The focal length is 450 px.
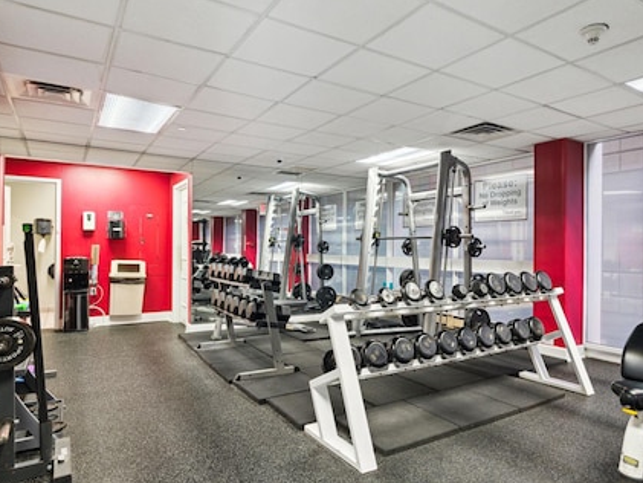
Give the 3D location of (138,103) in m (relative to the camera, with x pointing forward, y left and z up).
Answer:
(4.31, 1.61, 1.24)

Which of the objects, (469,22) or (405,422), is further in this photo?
(405,422)

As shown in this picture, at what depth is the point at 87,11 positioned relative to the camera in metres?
2.61

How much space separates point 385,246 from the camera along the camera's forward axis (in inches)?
327

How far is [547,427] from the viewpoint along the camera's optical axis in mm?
2886

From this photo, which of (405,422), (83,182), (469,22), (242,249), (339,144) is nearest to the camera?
(469,22)

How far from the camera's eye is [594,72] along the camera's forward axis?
2.97m

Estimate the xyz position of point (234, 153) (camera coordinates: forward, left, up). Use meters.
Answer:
(6.20, 1.11, 1.17)

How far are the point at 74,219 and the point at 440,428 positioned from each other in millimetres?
6099

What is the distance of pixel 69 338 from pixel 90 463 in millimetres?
4043

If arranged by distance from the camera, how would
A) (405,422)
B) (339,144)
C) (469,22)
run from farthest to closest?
(339,144) > (405,422) > (469,22)

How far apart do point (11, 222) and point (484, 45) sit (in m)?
7.41

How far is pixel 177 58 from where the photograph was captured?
3.20m

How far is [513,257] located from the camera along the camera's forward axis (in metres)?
5.83

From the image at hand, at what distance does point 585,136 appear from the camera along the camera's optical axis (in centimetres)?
463

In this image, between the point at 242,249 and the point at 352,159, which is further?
the point at 242,249

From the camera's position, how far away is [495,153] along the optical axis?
222 inches

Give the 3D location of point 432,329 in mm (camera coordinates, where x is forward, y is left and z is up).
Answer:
(4556, -1180, -919)

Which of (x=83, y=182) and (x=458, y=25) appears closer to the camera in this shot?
(x=458, y=25)

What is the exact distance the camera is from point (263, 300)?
449 centimetres

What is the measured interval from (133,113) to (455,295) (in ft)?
11.5

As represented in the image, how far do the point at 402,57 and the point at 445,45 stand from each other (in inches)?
12.5

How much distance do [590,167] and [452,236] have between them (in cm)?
182
